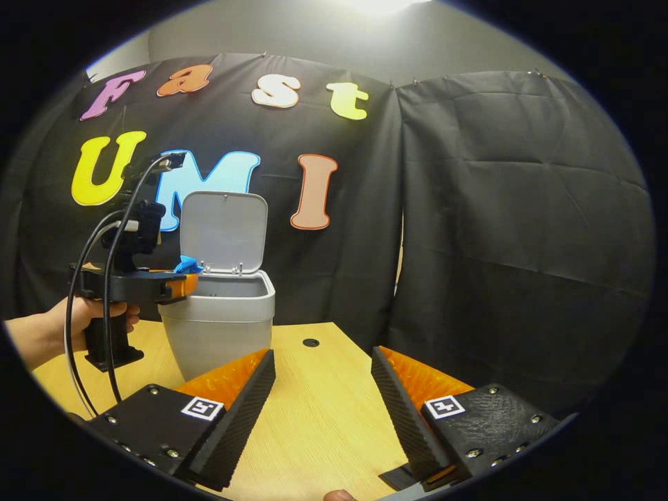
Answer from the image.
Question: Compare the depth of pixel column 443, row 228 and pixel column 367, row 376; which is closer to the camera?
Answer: pixel column 367, row 376

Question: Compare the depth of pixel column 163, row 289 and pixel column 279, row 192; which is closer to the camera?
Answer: pixel column 163, row 289

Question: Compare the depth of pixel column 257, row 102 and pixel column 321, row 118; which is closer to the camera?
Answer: pixel column 257, row 102

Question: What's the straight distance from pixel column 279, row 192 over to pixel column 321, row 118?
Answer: 38.3 cm

